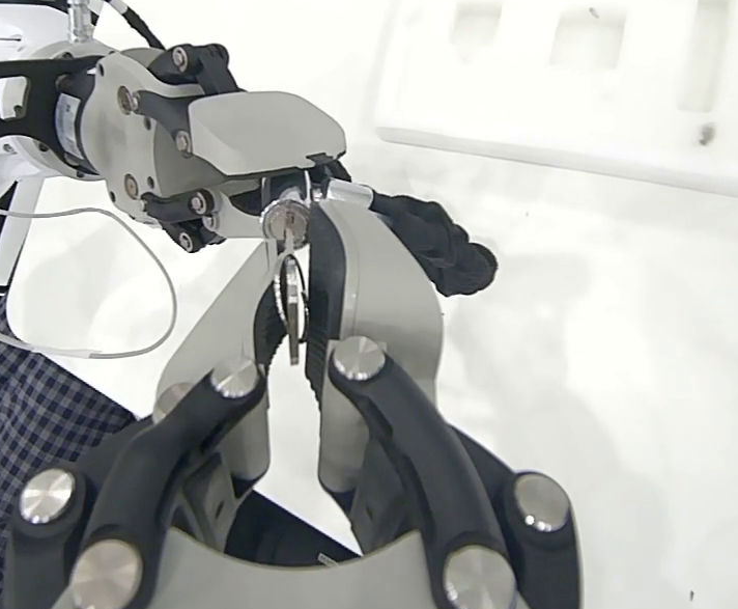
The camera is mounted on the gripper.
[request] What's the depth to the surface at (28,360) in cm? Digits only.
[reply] 67.0
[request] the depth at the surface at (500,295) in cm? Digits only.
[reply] 44.9
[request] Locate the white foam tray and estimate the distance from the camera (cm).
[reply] (598,154), 38.9 centimetres
